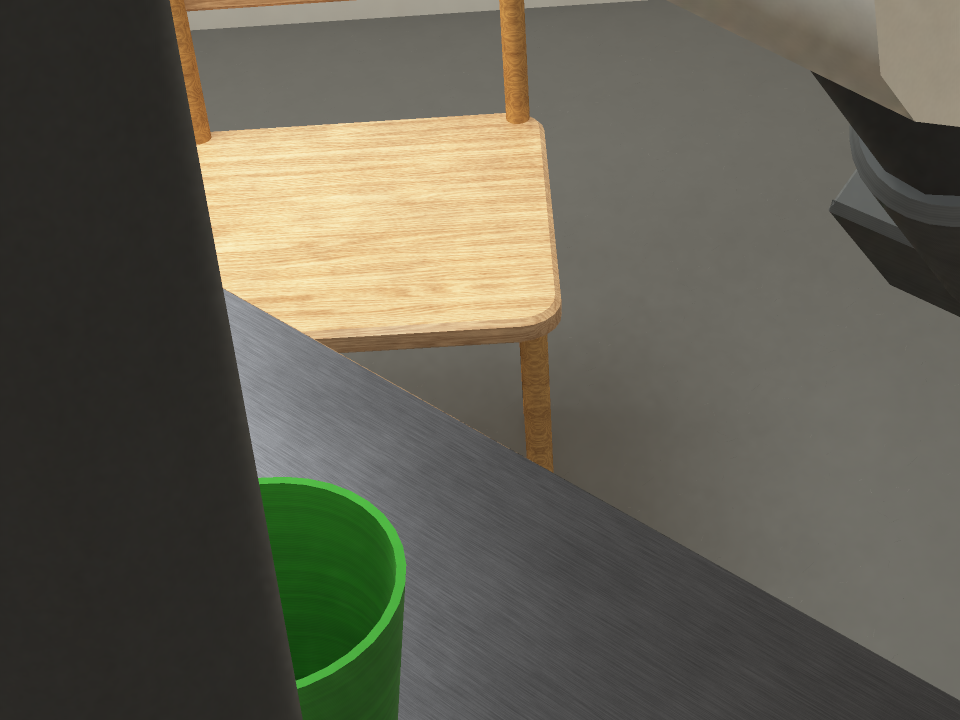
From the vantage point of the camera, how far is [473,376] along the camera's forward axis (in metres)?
2.161

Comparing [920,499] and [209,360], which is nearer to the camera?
[209,360]

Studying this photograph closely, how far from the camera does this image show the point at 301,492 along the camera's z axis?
492mm

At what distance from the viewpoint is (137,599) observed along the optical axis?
0.189 meters

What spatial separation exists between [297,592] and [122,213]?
365 millimetres

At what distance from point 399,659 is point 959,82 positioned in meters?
0.283

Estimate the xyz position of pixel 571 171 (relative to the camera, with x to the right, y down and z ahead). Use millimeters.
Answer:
(155, -319, 2574)

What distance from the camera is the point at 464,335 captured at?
1502 mm

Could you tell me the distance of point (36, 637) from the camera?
0.187 m

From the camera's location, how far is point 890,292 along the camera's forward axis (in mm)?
2254

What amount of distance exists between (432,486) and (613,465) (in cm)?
137.7

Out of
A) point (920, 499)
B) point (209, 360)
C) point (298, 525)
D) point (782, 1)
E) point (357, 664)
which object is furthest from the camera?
point (920, 499)

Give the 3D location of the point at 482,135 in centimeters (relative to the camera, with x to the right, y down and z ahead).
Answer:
(0.3, -26.2, 177.8)

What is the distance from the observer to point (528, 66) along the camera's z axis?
2877 mm

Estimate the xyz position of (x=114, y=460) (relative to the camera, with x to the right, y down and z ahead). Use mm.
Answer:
(-42, 12, 176)

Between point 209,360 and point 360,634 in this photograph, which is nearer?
point 209,360

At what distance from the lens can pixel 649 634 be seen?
56.7cm

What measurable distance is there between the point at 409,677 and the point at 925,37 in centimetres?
37.6

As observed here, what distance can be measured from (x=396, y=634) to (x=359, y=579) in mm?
47

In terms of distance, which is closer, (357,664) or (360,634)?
(357,664)

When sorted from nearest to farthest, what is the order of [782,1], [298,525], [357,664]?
[782,1]
[357,664]
[298,525]

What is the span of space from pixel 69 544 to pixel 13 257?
0.040m

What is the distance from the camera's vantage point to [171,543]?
189 millimetres
